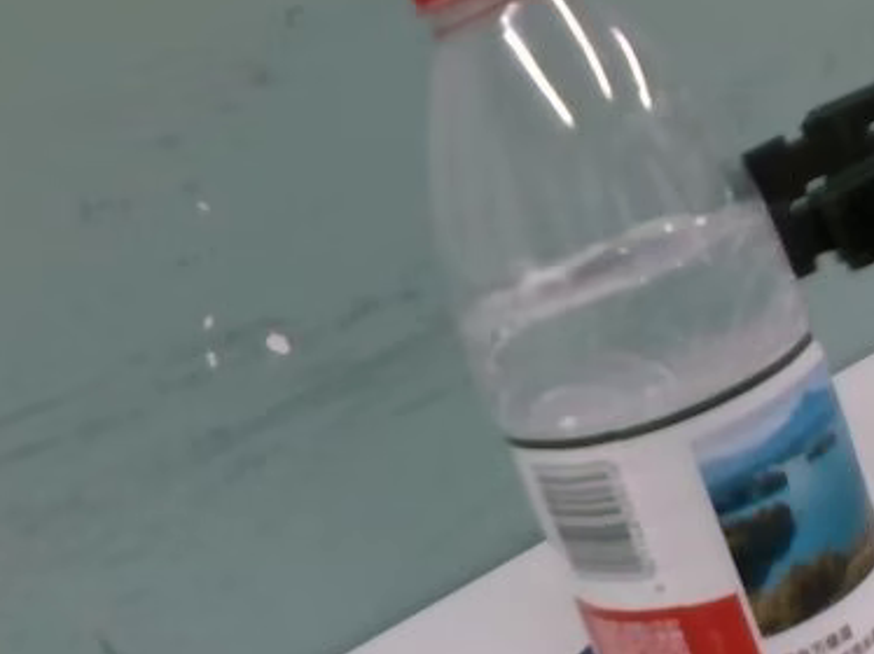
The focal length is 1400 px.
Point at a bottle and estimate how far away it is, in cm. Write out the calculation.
Pixel: (646, 360)
Edges: (501, 428), (804, 311)
Size in the image = √((804 - 501)² + (428 - 311)²) = 325 px
True size ≈ 6.1 cm
Depth = focal length × true size / size in the image = 1400 × 6.1 / 325 = 26.3 cm
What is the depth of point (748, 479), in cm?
25.9
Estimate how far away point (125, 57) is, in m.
0.503
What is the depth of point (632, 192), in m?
0.252
